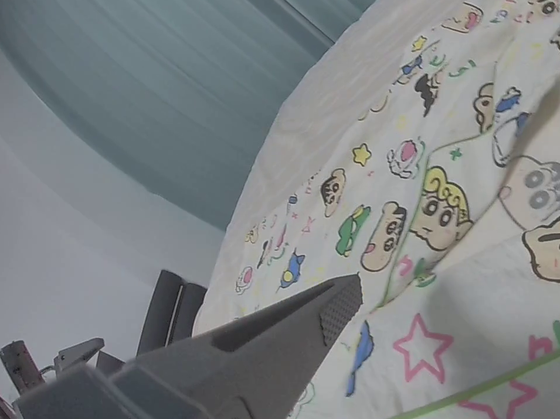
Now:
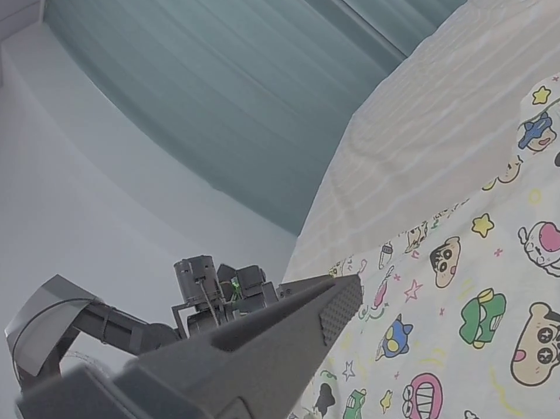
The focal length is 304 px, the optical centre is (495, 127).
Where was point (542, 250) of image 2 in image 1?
[400, 162]
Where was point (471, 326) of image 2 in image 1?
[344, 240]
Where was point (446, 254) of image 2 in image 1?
[334, 187]
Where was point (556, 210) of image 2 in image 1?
[414, 128]
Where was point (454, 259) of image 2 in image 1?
[340, 190]
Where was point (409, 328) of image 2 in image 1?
[302, 258]
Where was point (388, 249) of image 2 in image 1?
[293, 199]
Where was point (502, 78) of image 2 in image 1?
[401, 41]
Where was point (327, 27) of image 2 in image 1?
[257, 16]
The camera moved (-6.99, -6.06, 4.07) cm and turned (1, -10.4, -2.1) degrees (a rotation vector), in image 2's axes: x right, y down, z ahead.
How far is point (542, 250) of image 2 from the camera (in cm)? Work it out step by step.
Same point in image 1: (400, 162)
Lens distortion: too large to triangulate
Depth ≈ 21.7 cm
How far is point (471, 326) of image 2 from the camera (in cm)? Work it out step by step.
Same point in image 1: (344, 240)
Lens distortion: too large to triangulate
Depth ≈ 21.4 cm
